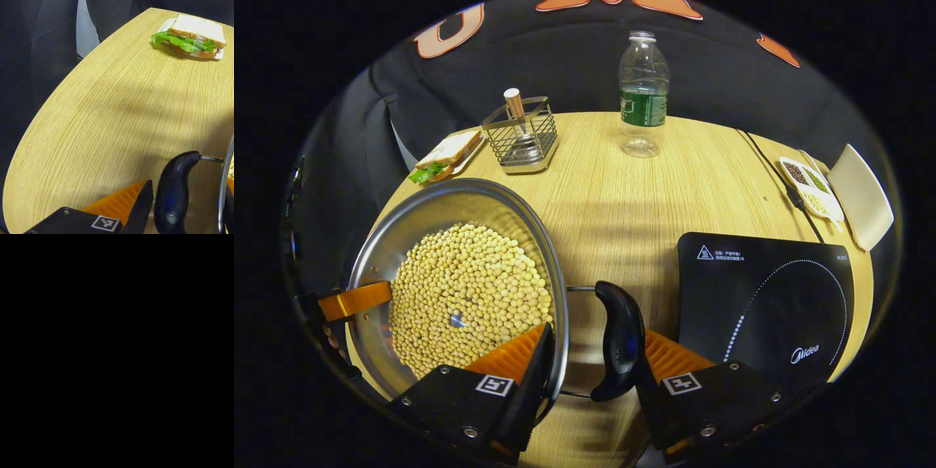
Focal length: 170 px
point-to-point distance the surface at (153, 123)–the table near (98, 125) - 2.7 inches
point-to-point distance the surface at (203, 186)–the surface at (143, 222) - 3.7 inches
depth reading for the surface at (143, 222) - 3.6 inches
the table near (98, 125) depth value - 8.2 inches
